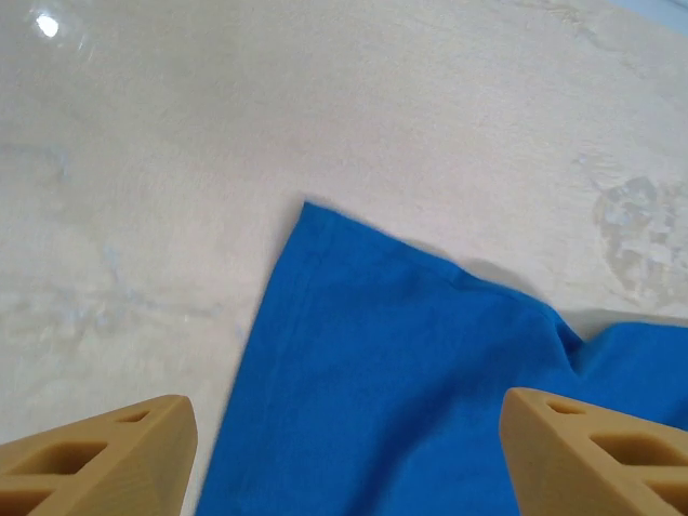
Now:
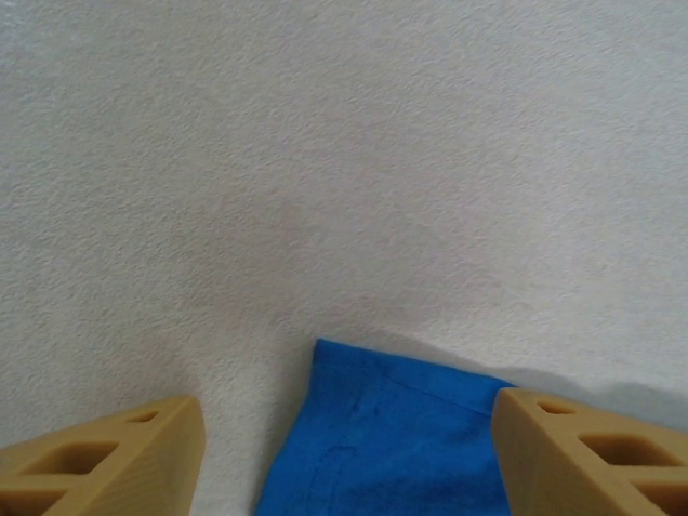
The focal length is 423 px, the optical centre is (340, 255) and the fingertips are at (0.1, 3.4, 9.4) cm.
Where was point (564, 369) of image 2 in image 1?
[441, 245]
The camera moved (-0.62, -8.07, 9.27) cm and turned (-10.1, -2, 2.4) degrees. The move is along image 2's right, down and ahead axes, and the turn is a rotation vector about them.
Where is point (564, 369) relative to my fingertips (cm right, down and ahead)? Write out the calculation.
Match in image 1: (441, 245)
Lens distortion: small
Without the rotation = (441, 245) rotated by (10.1, 2, -2.4) degrees = (457, 164)
Shift in y = 164 - 369 = -205 px
Pixels from centre = 164 - 255 = -91 px
Depth = (focal length · move down - pixels from centre · move ahead) / shift = (423 · (-8.07) - (-91) · 9.27) / (-205) = (-3413.61 - (-843.57)) / (-205) = -2570.04 / (-205) = 12.5 cm
Right of the camera = (x - centre x) · depth / focal length = (564 - 340) · 12.5 / 423 = 6.6 cm
Down from the camera = (y - centre y) · depth / focal length = (369 - 255) · 12.5 / 423 = 3.4 cm
Offset = (right, down, depth) - fingertips = (6.6, 3.4, 12.5) - (0.1, 3.4, 9.4) = (6.5, 0.0, 3.1) cm
If I closed now, would that point be between the fingertips? no
